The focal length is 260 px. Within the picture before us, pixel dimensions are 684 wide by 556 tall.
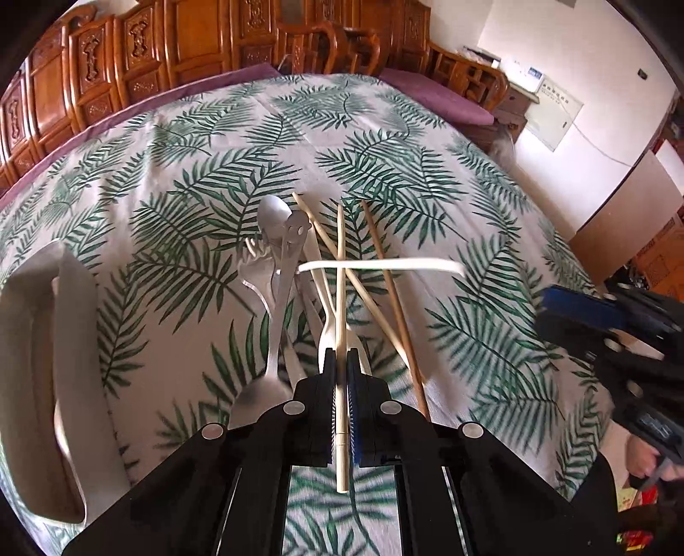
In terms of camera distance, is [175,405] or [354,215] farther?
[354,215]

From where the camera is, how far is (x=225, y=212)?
8.28 inches

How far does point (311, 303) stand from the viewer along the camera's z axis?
18.2 centimetres

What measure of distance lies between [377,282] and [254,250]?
0.09 m

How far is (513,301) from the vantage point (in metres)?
0.21

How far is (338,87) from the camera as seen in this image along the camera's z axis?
0.41 m

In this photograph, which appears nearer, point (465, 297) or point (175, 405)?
point (175, 405)

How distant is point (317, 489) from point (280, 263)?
14.7 cm

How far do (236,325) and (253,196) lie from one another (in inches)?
4.95

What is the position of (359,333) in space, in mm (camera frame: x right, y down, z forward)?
(12, 29, 177)

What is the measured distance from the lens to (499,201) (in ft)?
0.95

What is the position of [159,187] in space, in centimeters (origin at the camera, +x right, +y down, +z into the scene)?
(-19.6, -11.1, 21.7)

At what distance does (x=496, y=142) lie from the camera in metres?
1.18

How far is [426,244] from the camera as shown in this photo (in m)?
0.23

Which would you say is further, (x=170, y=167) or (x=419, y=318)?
(x=170, y=167)

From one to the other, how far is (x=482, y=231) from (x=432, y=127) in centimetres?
24.9

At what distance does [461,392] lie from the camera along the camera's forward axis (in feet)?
0.54

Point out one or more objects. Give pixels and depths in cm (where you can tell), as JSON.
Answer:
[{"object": "metal spoon", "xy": [274, 214], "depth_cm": 19.9}, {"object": "thin white plastic strip", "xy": [385, 264], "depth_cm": 14.6}, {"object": "brown chopstick", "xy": [398, 306], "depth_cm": 18.9}, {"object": "white plastic spoon", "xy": [327, 329], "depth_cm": 15.9}, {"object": "pale bamboo chopstick", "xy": [341, 274]}, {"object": "metal fork", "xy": [257, 261], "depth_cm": 17.7}]
